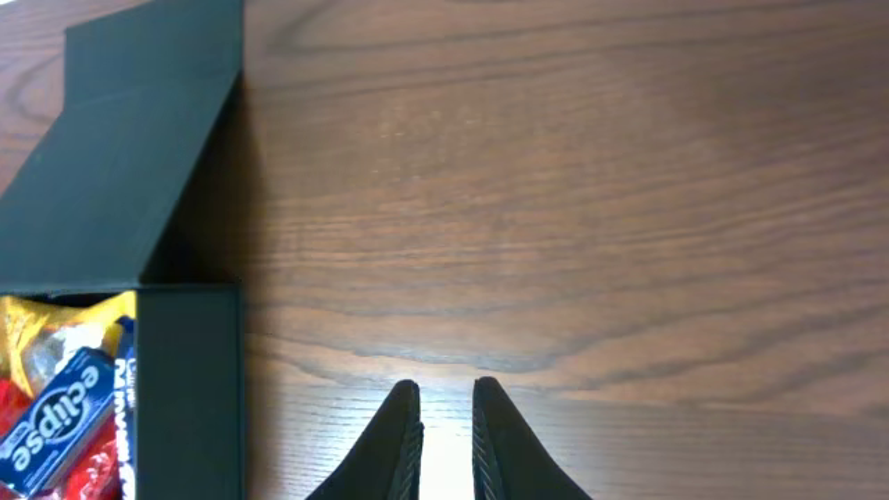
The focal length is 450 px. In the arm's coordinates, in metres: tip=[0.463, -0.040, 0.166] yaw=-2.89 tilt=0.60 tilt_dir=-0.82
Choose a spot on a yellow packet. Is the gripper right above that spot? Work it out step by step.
Yellow packet: pixel (50, 331)
Going straight down, the gripper lands at: (536, 335)
Error right in the image: about -0.322 m
Error up in the image: about -0.004 m
Image right, in the arm's axes = (cos(yaw), sin(yaw)) = (cos(-2.89), sin(-2.89)) = (-0.969, -0.249)
Image up, in the arm's axes = (-sin(yaw), cos(yaw)) = (0.249, -0.969)
Move = error right * image right + error up * image up = -0.322 * (-0.969, -0.249) + (-0.004) * (0.249, -0.969) = (0.311, 0.084) m
Target = tip + move = (0.463, -0.040) + (0.311, 0.084) = (0.774, 0.044) m
Distance to move = sqrt(0.311^2 + 0.084^2) = 0.322 m
Lined up (within 0.02 m)? 0.322 >= 0.02, so no
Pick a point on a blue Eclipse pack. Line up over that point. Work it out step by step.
Blue Eclipse pack: pixel (45, 443)
Going straight down, the gripper lands at: (536, 335)
Error right in the image: about -0.273 m
Error up in the image: about -0.064 m
Image right, in the arm's axes = (cos(yaw), sin(yaw)) = (cos(-2.89), sin(-2.89)) = (-0.969, -0.249)
Image up, in the arm's axes = (-sin(yaw), cos(yaw)) = (0.249, -0.969)
Move = error right * image right + error up * image up = -0.273 * (-0.969, -0.249) + (-0.064) * (0.249, -0.969) = (0.249, 0.130) m
Target = tip + move = (0.463, -0.040) + (0.249, 0.130) = (0.712, 0.090) m
Distance to move = sqrt(0.249^2 + 0.130^2) = 0.281 m
Lined up already (within 0.02 m)? 0.281 >= 0.02, so no
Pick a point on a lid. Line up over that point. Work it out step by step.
Lid: pixel (153, 57)
Going straight down, the gripper lands at: (536, 335)
Error right in the image: about -0.307 m
Error up in the image: about 0.216 m
Image right, in the arm's axes = (cos(yaw), sin(yaw)) = (cos(-2.89), sin(-2.89)) = (-0.969, -0.249)
Image up, in the arm's axes = (-sin(yaw), cos(yaw)) = (0.249, -0.969)
Move = error right * image right + error up * image up = -0.307 * (-0.969, -0.249) + 0.216 * (0.249, -0.969) = (0.351, -0.133) m
Target = tip + move = (0.463, -0.040) + (0.351, -0.133) = (0.814, -0.173) m
Distance to move = sqrt(0.351^2 + (-0.133)^2) = 0.375 m
Lined up already (within 0.02 m)? 0.375 >= 0.02, so no
